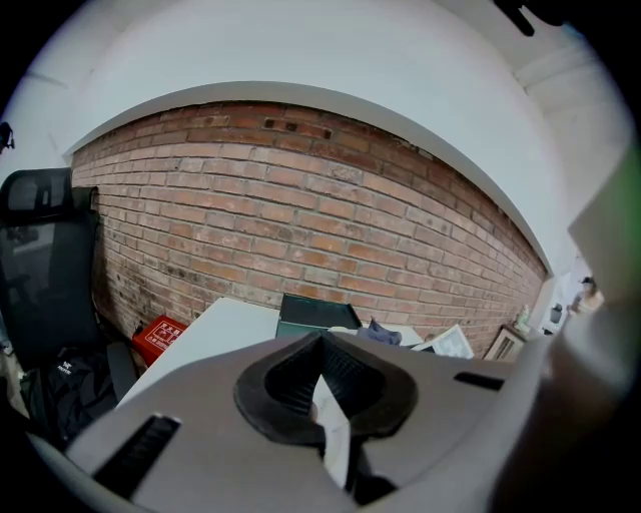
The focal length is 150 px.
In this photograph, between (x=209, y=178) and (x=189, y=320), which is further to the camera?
(x=189, y=320)

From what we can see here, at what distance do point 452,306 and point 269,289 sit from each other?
0.86 meters

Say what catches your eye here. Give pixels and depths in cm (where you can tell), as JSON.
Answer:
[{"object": "table", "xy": [225, 325], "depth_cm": 38.4}, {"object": "cloth", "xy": [380, 331], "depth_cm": 35.7}, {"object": "black office chair", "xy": [35, 271]}]

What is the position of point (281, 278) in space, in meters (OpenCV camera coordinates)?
(-0.132, 0.076, 0.508)

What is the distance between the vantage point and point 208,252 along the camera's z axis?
473 mm

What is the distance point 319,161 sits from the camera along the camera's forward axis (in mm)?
436

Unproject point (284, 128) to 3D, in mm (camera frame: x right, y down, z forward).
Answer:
(-115, -418, 403)

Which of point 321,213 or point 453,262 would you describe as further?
point 453,262

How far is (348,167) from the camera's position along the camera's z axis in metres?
0.44

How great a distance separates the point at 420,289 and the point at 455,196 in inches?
16.48

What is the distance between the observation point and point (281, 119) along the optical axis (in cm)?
39.4

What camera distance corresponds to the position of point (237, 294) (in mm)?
511

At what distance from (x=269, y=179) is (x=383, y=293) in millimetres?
566

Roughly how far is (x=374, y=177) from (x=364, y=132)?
0.16 metres

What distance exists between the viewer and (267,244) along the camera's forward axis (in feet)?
1.58

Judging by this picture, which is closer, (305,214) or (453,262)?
(305,214)

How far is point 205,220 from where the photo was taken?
1.474ft

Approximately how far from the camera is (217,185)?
429mm
